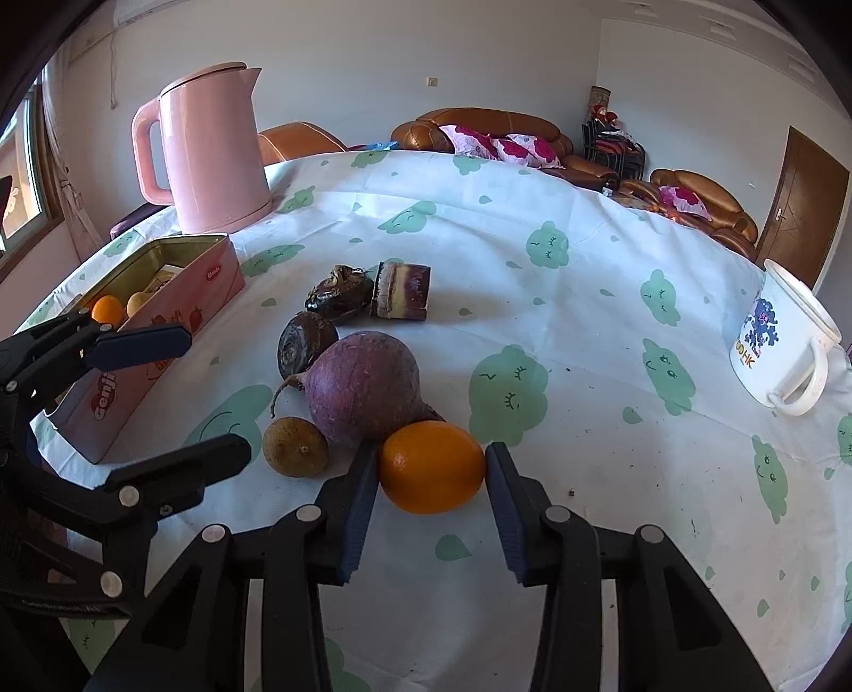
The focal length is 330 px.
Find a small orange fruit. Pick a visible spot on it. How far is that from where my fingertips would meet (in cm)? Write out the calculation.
Where the fingertips would meet: at (432, 456), depth ≈ 12.9 cm
Small orange fruit: at (433, 462), depth ≈ 10.6 cm
Forward = object depth − fingertip depth = 10.6 − 12.9 = -2.3 cm
Right of the fingertips ≈ 0.0 cm
Down from the fingertips ≈ -0.4 cm
Distance = √(forward² + right² + down²) = √((-2.3)² + 0.0² + (-0.4)²) = 2.3 cm
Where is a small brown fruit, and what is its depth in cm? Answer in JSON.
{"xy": [294, 443], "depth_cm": 12.1}
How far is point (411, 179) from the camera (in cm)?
33.6
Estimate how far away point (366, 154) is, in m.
0.364
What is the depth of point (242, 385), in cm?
16.5
